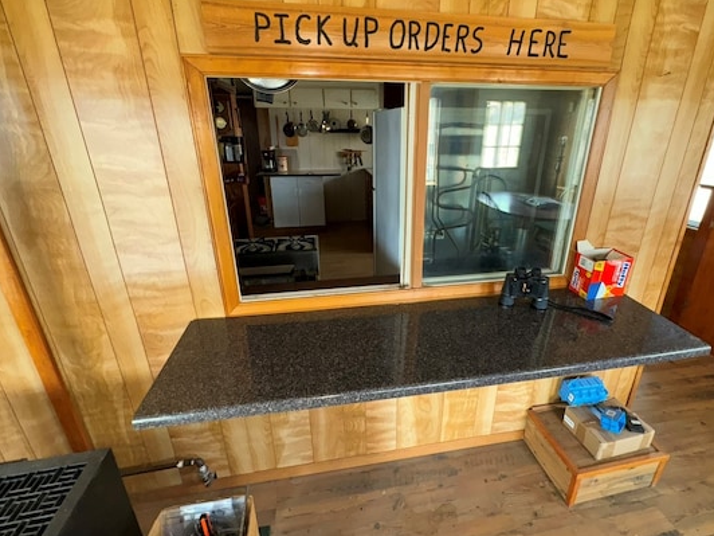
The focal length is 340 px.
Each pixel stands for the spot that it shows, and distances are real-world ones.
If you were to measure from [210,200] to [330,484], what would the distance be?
1.38m

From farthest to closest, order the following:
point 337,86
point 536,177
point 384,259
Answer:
point 337,86 → point 384,259 → point 536,177

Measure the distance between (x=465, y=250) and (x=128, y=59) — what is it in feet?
4.59

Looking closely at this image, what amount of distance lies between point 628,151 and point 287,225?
4.47m

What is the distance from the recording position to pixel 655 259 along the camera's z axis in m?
1.44

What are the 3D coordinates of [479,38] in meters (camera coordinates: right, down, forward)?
(0.39, -0.72, 1.01)

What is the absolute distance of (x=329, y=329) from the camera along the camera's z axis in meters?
1.22

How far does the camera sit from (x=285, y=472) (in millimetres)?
1704

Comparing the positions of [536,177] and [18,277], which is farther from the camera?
[536,177]

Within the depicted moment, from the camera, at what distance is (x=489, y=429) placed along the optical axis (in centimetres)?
176

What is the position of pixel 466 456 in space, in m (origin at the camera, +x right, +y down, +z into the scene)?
(0.56, 0.94, 1.75)

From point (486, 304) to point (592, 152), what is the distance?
0.71 metres

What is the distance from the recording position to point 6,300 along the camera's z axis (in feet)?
3.82

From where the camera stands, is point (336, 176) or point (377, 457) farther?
point (336, 176)

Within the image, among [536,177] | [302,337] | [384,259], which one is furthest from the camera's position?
[384,259]

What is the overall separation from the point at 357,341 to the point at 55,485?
800 millimetres

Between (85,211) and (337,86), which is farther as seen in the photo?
(337,86)

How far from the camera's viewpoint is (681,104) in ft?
3.82

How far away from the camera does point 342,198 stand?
550 centimetres

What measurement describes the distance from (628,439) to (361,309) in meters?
1.29

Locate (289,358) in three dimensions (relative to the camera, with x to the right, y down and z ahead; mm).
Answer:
(-201, 273, 1094)

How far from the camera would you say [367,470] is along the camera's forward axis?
172cm

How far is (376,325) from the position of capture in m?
1.24
